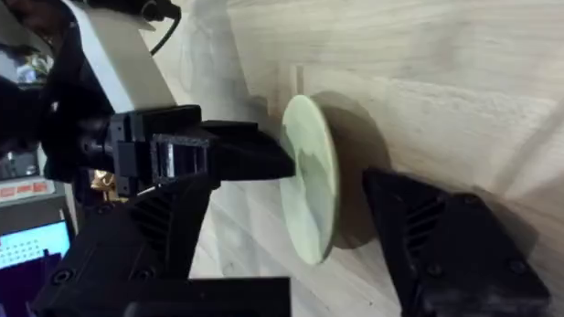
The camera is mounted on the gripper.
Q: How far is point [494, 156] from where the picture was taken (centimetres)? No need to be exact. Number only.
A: 15
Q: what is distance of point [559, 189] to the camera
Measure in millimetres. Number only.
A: 134
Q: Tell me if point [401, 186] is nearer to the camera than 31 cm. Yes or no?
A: yes
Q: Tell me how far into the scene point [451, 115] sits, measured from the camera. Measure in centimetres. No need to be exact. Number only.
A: 16
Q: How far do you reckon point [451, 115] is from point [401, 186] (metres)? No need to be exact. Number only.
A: 0.04
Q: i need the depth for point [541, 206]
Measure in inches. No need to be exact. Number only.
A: 6
